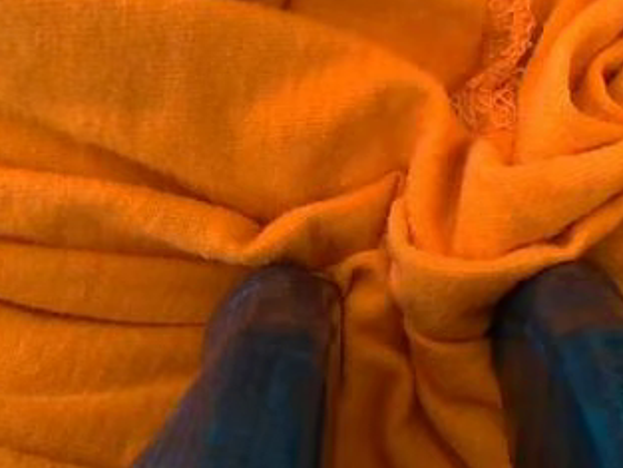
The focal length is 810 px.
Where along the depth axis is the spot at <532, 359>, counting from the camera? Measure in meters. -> 0.078 m
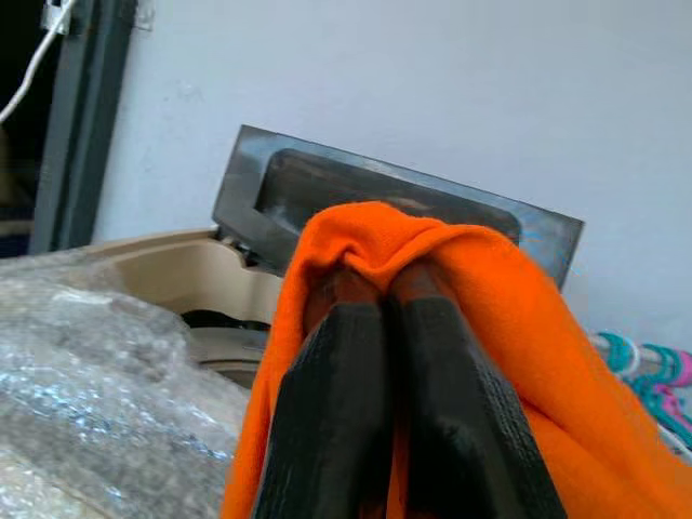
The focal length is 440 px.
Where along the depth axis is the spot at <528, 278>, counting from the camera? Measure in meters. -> 0.097 m
